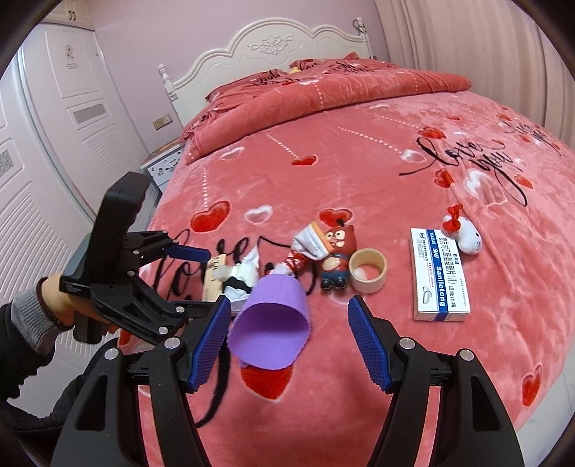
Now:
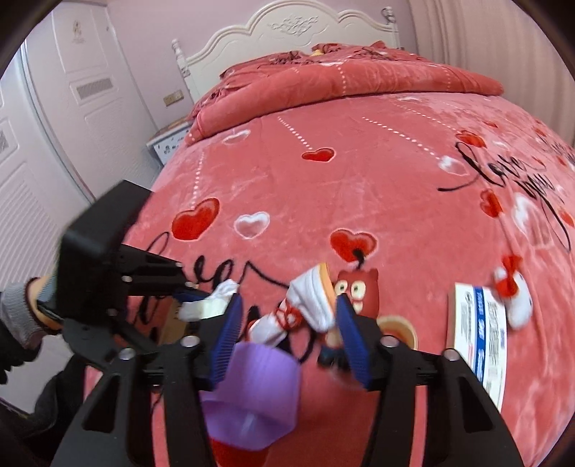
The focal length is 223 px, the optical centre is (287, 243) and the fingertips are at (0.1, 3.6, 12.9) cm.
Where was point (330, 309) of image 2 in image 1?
[323, 245]
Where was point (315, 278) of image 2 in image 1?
[310, 229]
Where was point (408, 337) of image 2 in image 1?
[381, 265]
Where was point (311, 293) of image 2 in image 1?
[308, 238]
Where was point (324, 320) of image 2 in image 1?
[320, 253]
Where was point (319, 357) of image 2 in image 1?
[321, 284]
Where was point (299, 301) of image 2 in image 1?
[301, 248]
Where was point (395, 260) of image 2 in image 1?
[367, 223]
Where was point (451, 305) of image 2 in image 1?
[411, 243]
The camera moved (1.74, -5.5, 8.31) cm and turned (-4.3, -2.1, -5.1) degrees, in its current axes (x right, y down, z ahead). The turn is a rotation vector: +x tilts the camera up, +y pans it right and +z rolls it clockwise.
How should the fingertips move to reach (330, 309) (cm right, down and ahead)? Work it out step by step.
In image 1: (323, 245)
Lens distortion: small
Without the rotation = (323, 245) rotated by (4.3, 2.1, 5.1) degrees = (332, 232)
Disparity in y = 232 - 309 = -77 px
Pixels from centre = 232 - 243 = -11 px
Depth = (focal length * move down - pixels from centre * move ahead) / disparity = (223 * (-5.5) - (-11) * 8.31) / (-77) = (-1226.5 - (-91.41)) / (-77) = -1135.09 / (-77) = 14.7 cm
Right of the camera ~ 3.0 cm
Down from the camera ~ 4.5 cm
Offset = (right, down, depth) - fingertips = (3.0, 4.5, 14.7) - (0.1, 3.6, 12.9) = (2.9, 0.9, 1.8) cm
Is that point where the fingertips would close? no
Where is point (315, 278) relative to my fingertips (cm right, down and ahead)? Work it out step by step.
In image 1: (310, 229)
Lens distortion: small
Without the rotation = (310, 229) rotated by (4.3, 2.1, 5.1) degrees = (320, 215)
Disparity in y = 215 - 278 = -63 px
Pixels from centre = 215 - 243 = -28 px
Depth = (focal length * move down - pixels from centre * move ahead) / disparity = (223 * (-5.5) - (-28) * 8.31) / (-63) = (-1226.5 - (-232.68)) / (-63) = -993.82 / (-63) = 15.8 cm
Right of the camera = (x - centre x) * depth / focal length = (315 - 287) * 15.8 / 223 = 2.0 cm
Down from the camera = (y - centre y) * depth / focal length = (278 - 243) * 15.8 / 223 = 2.5 cm
Offset = (right, down, depth) - fingertips = (2.0, 2.5, 15.8) - (0.1, 3.6, 12.9) = (1.9, -1.1, 2.9) cm
Is that point where the fingertips would close? no
